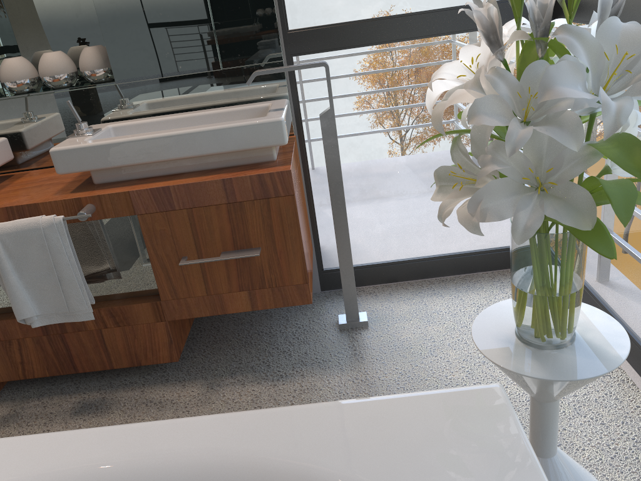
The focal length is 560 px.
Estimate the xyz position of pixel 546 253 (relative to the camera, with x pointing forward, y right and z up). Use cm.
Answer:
(102, 41, -3)

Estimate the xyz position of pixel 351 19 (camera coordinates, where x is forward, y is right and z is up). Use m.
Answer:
(4.21, 0.24, 1.64)

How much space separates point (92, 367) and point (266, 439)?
1276 mm

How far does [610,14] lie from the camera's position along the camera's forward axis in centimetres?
88

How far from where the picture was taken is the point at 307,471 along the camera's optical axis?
0.88 metres

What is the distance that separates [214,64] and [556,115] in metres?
1.44

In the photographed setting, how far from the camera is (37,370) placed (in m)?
2.00

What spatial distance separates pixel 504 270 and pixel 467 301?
11.7 inches

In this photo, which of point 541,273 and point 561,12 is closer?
point 541,273

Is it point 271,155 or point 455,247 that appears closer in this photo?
point 271,155

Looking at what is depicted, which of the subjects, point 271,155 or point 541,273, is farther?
point 271,155

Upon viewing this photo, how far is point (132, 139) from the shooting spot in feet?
5.67

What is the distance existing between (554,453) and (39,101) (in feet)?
6.69

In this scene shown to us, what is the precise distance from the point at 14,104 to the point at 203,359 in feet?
3.90

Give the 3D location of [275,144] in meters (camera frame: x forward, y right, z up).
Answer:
(1.74, -0.14, 0.28)

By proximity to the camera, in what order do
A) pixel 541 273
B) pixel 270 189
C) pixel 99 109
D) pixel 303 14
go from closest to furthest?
pixel 541 273, pixel 270 189, pixel 99 109, pixel 303 14

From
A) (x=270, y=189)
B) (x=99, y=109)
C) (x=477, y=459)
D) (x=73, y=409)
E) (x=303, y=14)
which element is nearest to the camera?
(x=477, y=459)

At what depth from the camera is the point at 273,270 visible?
1.85 meters

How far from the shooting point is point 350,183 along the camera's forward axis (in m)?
7.57

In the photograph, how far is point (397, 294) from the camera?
2321mm

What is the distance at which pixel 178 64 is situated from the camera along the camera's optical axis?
79.2 inches

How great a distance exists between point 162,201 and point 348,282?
74 centimetres

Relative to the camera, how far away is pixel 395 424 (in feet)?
3.10
